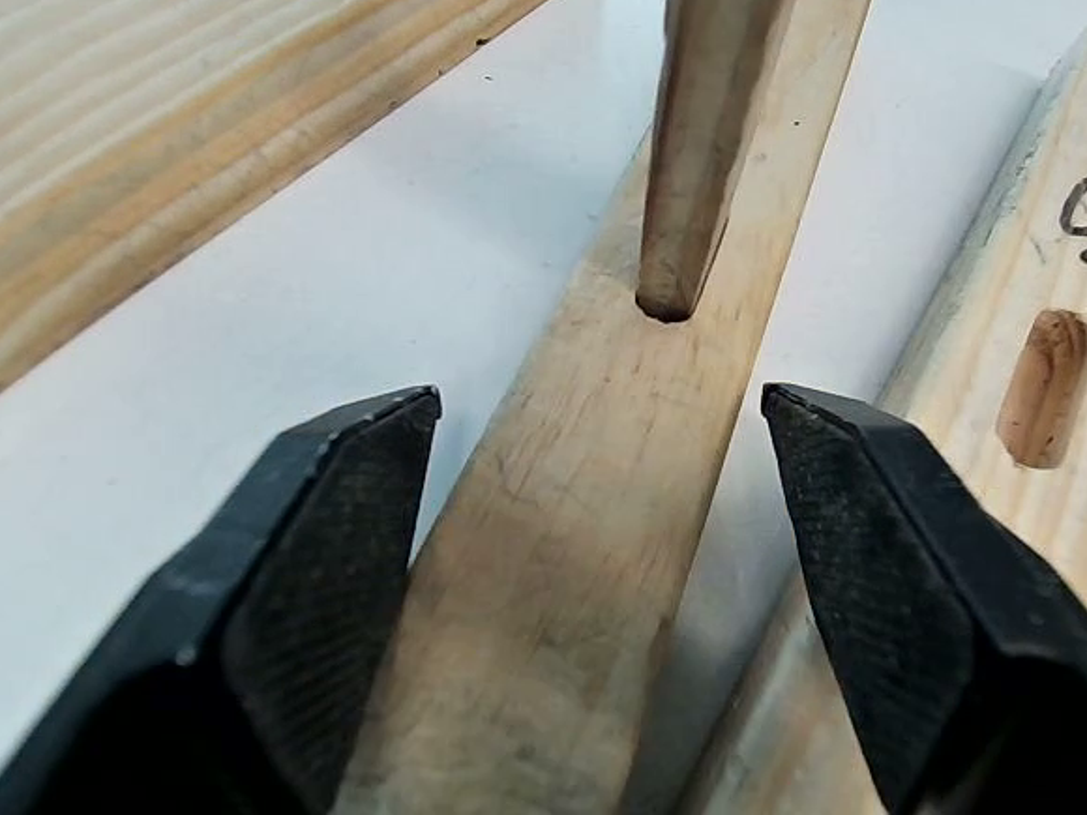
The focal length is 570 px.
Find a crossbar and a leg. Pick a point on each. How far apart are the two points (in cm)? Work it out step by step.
Crossbar: at (724, 87), depth ≈ 6.5 cm
Leg: at (583, 553), depth ≈ 8.8 cm
Gap across the image ≈ 6.2 cm
Depth gap = 8.8 - 6.5 = 2.3 cm
Straight-line distance = √(gap across the image² + depth gap²) = √(6.2² + 2.3²) = 6.6 cm
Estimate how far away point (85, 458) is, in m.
0.109
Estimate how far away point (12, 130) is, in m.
0.119
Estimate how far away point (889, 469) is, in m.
0.064
